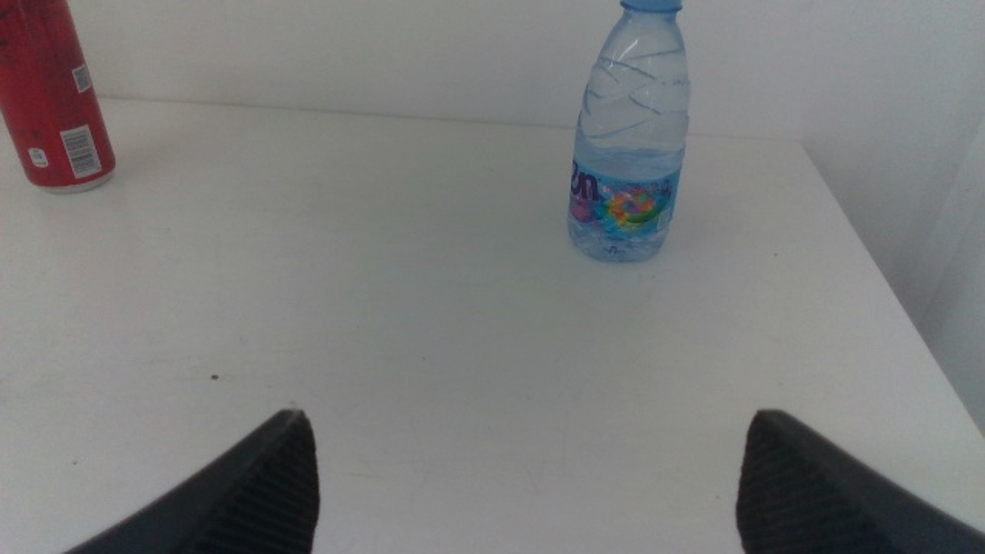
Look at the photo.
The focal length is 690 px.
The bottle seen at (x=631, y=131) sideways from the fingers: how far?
right 7.0 centimeters
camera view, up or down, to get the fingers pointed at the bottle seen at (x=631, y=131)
up
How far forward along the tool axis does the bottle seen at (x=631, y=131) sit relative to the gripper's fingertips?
~29.4 centimeters
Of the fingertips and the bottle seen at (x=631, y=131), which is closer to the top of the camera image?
the bottle seen at (x=631, y=131)
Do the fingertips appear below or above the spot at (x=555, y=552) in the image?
above
